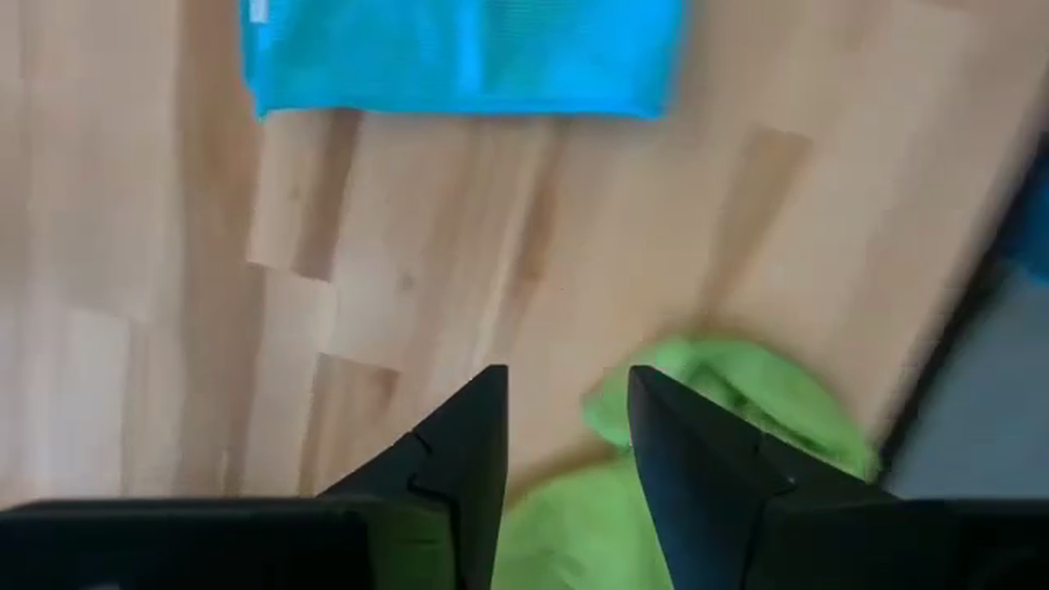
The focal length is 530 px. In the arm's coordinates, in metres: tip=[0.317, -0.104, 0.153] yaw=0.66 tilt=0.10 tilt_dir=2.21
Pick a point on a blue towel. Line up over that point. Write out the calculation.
Blue towel: pixel (399, 56)
Spot straight below the gripper: (548, 257)
Offset right in the image ≈ -0.068 m
Offset up in the image ≈ 0.095 m
Image right, in the arm's axes = (cos(yaw), sin(yaw)) = (cos(0.66), sin(0.66)) = (0.790, 0.613)
Image up, in the arm's axes = (-sin(yaw), cos(yaw)) = (-0.613, 0.790)
Move = offset right × image right + offset up × image up = -0.068 × (0.790, 0.613) + 0.095 × (-0.613, 0.790) = (-0.112, 0.033) m
Goal = tip + move = (0.317, -0.104) + (-0.112, 0.033) = (0.205, -0.071) m
Distance to move = √((-0.112)² + 0.033²) = 0.117 m
Lined up before moving (within 0.02 m)? 0.117 ≥ 0.02, so no
